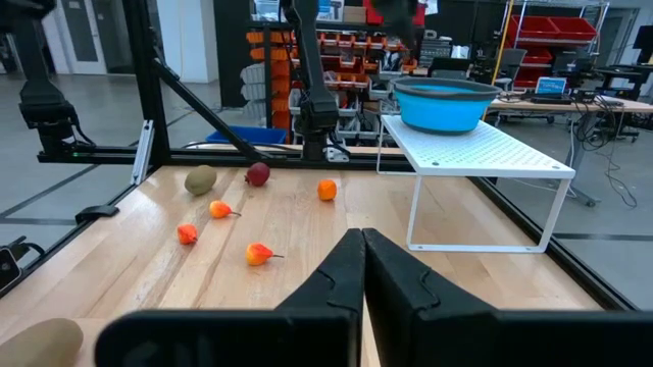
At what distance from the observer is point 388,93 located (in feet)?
7.19

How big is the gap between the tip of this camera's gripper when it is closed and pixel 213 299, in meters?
0.34

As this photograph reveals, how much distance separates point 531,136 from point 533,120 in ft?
3.09

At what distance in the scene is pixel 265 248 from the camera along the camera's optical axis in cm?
45.5

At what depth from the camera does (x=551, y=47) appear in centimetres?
414.7

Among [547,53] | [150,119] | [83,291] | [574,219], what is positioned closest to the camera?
[83,291]

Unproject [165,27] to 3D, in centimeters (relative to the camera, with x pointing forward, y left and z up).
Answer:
(468.6, 232.5, 227.8)

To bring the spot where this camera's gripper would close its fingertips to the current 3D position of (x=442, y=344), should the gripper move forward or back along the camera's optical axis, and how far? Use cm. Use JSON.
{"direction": "back", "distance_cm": 6.2}

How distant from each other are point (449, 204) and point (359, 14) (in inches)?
76.23

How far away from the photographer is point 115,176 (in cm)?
267.6

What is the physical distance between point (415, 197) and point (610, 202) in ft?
10.09

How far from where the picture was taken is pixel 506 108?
2.23 m

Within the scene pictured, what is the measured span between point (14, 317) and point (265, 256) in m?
0.28

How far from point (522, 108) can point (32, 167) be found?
3881 millimetres

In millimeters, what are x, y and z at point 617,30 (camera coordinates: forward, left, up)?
(4425, -3914, 2108)

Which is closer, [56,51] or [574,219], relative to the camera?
[574,219]

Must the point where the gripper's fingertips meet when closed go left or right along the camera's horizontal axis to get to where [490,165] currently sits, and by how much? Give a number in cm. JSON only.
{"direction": "right", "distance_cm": 21.5}

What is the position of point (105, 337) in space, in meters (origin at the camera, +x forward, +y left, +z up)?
(0.036, 0.024, -0.017)

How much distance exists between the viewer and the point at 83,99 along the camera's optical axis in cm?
459.4

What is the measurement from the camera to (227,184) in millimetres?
689

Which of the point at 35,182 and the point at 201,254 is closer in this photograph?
the point at 201,254

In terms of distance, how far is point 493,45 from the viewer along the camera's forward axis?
3.90m

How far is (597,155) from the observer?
3740 millimetres

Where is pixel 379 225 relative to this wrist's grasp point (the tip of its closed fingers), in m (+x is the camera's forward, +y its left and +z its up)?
(0.454, -0.076, -0.049)

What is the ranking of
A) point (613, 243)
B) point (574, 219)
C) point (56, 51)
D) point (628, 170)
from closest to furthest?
1. point (613, 243)
2. point (574, 219)
3. point (628, 170)
4. point (56, 51)

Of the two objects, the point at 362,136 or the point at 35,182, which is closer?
the point at 362,136

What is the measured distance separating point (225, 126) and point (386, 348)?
730 mm
